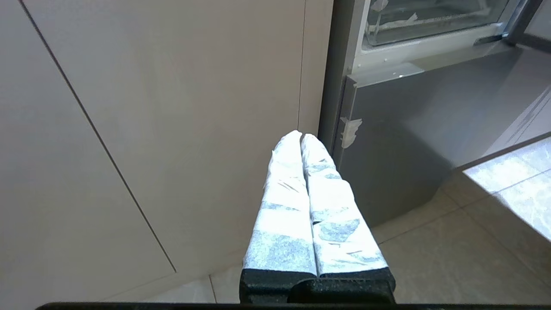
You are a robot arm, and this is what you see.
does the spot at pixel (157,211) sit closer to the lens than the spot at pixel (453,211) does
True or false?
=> true
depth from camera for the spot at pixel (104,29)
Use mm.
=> 424 millimetres
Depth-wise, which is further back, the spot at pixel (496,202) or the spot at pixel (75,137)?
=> the spot at pixel (496,202)
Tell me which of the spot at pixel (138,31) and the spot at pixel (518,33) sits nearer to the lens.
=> the spot at pixel (138,31)
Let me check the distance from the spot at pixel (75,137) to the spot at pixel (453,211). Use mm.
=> 1486 millimetres
